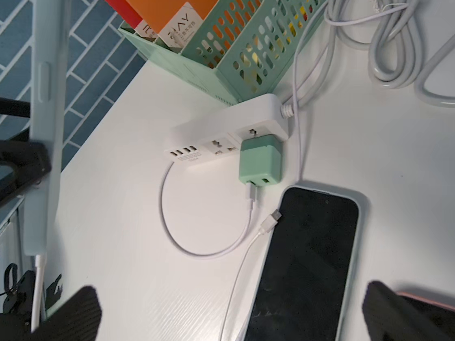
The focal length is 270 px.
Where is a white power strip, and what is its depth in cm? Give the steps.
Location: (208, 138)
Endpoints: (218, 111), (230, 153)
Span in the image = sqrt((230 - 218)**2 + (153 - 111)**2) = 44 px
Physical span ~ 5.2 cm
Distance = focal length * physical span / span in the image = 270 * 5.2 / 44 = 31.9 cm
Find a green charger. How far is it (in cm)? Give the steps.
Location: (262, 150)
Endpoints: (239, 160), (281, 161)
Span in the image = sqrt((281 - 239)**2 + (161 - 160)**2) = 42 px
Physical span ~ 4.4 cm
Distance = focal length * physical span / span in the image = 270 * 4.4 / 42 = 28.3 cm
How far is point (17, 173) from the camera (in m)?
0.137
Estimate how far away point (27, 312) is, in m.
0.398
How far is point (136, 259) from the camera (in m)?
0.344
